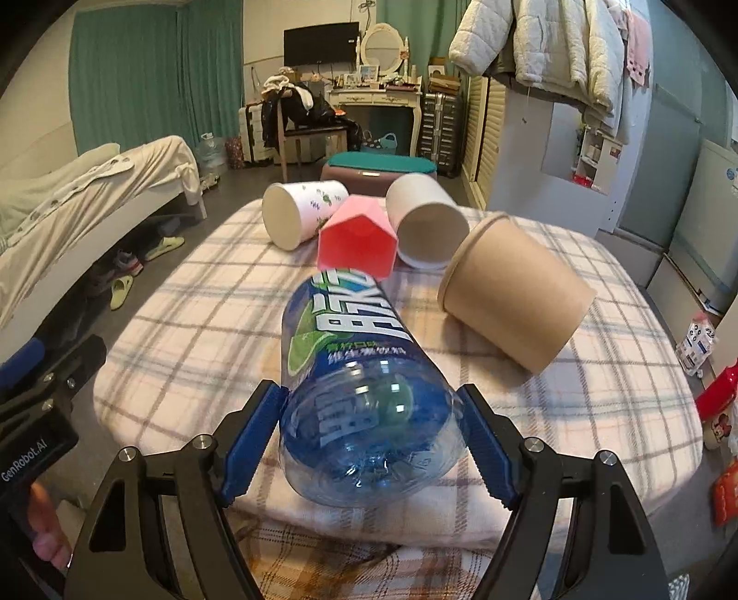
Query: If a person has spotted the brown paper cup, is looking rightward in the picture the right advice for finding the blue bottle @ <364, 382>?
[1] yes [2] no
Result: 2
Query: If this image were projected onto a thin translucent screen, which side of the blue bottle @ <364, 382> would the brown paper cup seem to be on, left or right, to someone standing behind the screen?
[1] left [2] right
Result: 1
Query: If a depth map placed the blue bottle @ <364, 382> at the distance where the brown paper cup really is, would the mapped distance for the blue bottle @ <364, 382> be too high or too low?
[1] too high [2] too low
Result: 1
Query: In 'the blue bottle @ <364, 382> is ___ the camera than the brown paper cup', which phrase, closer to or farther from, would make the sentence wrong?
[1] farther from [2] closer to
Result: 1
